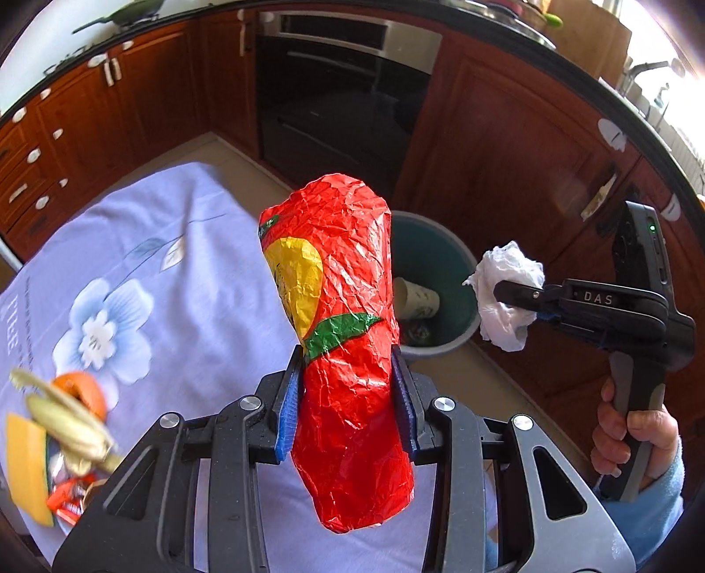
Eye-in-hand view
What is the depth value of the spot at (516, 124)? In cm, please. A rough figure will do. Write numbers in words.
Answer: thirty-one centimetres
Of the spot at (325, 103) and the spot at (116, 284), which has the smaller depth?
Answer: the spot at (116, 284)
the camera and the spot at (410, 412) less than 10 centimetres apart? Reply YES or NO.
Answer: YES
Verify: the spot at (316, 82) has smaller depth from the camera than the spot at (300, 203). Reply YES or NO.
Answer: NO
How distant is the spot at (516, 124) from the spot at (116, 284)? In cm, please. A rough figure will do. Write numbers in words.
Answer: sixty centimetres
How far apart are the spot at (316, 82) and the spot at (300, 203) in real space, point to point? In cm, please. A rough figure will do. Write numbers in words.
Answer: sixty-three centimetres
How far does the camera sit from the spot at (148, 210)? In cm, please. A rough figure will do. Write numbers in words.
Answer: twenty-nine centimetres
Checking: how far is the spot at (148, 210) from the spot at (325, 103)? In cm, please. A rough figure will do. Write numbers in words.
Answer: fifty centimetres
